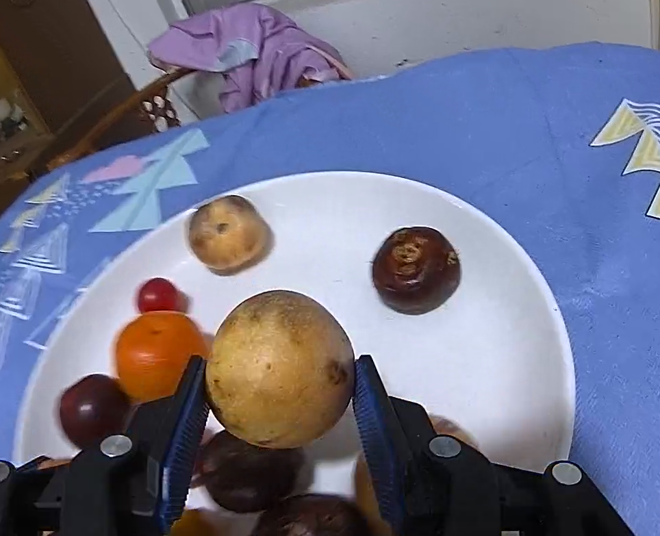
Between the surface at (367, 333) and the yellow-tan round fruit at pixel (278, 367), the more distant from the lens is the surface at (367, 333).
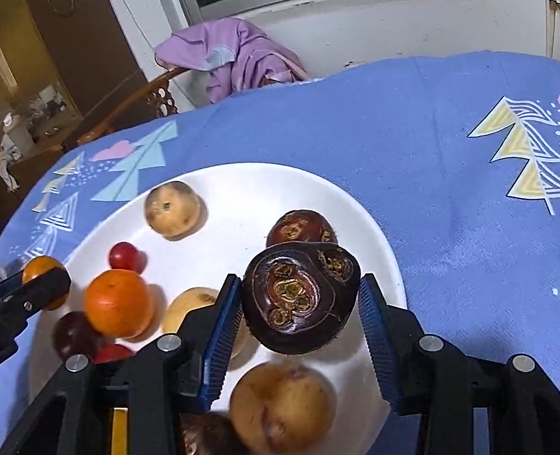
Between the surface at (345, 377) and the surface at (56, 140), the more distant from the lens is the surface at (56, 140).
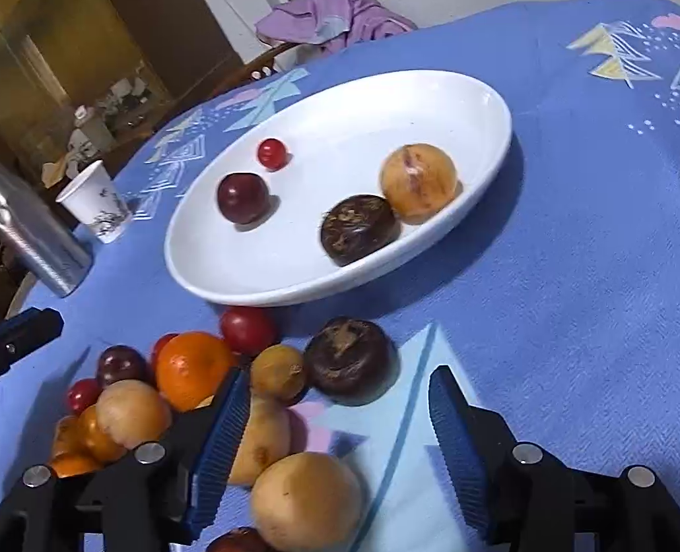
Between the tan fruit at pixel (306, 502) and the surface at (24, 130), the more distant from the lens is the surface at (24, 130).
